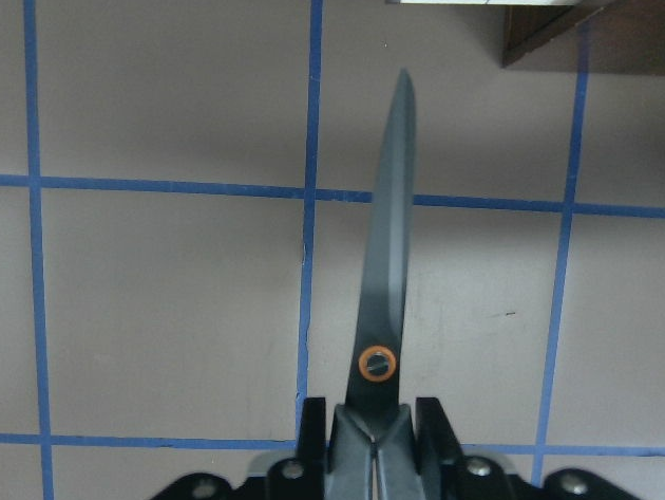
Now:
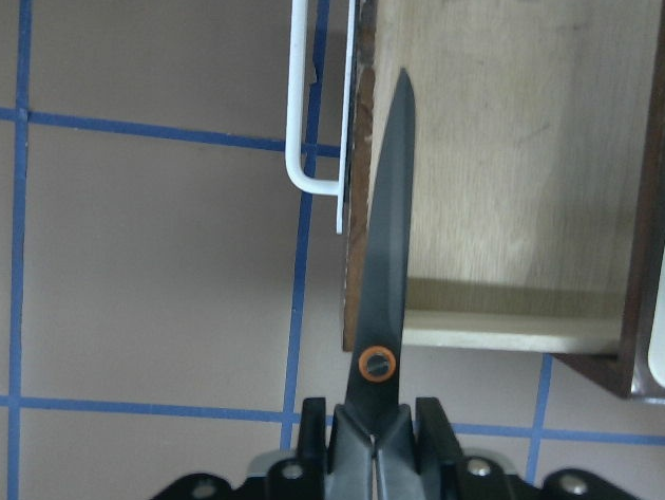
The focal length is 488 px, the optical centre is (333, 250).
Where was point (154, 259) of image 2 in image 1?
[166, 26]
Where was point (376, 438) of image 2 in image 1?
moved
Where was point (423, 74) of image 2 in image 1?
out of view
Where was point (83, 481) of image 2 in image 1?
[108, 266]
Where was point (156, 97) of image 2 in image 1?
out of view
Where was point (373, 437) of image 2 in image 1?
moved
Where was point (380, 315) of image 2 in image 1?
moved
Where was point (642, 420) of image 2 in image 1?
out of view
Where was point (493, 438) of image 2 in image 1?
[522, 214]
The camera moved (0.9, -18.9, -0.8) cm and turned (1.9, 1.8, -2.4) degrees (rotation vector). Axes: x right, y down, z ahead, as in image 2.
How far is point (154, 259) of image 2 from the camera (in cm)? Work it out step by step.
Same point in image 1: (166, 26)
Lens distortion: small
With the camera's turn undone = (166, 26) rotated by (-1.9, -1.8, 2.4) degrees = (161, 36)
Parallax in y = 36 - 259 = -223 px
Pixels from centre = 36 - 250 = -214 px
Depth = (focal length * move down - pixels from centre * move ahead) / parallax = (488 * (-18.9) - (-214) * (-0.8)) / (-223) = (-9223.2 - 171.2) / (-223) = -9394.4 / (-223) = 42.1 cm
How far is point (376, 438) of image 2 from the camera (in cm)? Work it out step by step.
Same point in image 1: it moved, so can't triangulate
Estimated depth ≈ 14.0 cm
